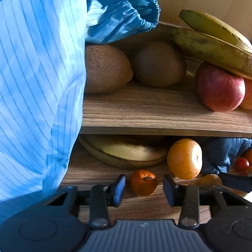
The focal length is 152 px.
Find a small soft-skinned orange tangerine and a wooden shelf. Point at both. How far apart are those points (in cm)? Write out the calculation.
Small soft-skinned orange tangerine: pixel (143, 182), depth ≈ 14.9 cm
Wooden shelf: pixel (164, 114), depth ≈ 14.5 cm
Gap in the image plane ≈ 7.0 cm
Depth gap = 14.9 − 14.5 = 0.4 cm
Straight-line distance = √(gap in the image plane² + depth gap²) = √(7.0² + 0.4²) = 7.0 cm
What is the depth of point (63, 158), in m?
0.131
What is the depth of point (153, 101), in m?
0.150
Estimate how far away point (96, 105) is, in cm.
13.2
